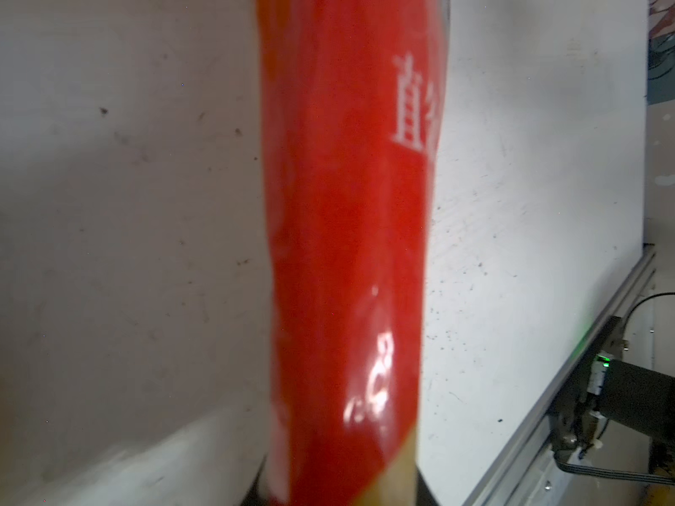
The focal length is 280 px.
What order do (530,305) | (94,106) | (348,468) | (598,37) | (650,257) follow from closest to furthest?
(348,468) → (94,106) → (530,305) → (598,37) → (650,257)

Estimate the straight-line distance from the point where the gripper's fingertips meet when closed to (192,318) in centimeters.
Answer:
5.8

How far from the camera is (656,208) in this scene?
0.479 metres

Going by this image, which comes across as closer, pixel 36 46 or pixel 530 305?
pixel 36 46

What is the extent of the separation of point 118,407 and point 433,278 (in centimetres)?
15.9

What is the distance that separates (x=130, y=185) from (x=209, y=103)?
3.7 centimetres

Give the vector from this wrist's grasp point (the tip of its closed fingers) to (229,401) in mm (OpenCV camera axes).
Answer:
(-41, 6, 18)

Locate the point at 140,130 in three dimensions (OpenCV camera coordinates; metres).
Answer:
(-0.062, -0.036, 0.088)

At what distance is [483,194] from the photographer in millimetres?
198

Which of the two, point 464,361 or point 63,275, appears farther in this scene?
point 464,361

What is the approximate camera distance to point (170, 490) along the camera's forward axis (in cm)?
10.5

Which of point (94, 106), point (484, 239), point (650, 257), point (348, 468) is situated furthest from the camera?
point (650, 257)

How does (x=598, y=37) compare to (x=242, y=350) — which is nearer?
(x=242, y=350)

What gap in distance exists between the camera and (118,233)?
88 millimetres

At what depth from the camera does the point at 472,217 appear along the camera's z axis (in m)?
0.194

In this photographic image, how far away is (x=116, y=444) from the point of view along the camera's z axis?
0.094 m

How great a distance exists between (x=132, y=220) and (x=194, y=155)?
2.8 cm

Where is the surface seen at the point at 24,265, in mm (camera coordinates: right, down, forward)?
(-86, 3, 77)

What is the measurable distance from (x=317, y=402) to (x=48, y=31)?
11.4cm

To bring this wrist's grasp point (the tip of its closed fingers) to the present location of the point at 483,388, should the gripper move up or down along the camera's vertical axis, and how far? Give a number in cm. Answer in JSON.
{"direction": "down", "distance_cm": 4.9}

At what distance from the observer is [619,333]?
1.241 ft

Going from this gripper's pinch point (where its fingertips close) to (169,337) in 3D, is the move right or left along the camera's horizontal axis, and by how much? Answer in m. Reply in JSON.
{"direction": "left", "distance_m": 0.057}

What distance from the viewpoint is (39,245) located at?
7.9cm

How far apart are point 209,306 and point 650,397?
42.6cm

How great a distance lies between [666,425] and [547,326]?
5.73 inches

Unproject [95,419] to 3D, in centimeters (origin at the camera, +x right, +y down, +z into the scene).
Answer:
(-7.7, 4.9, 9.0)

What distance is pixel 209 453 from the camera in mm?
112
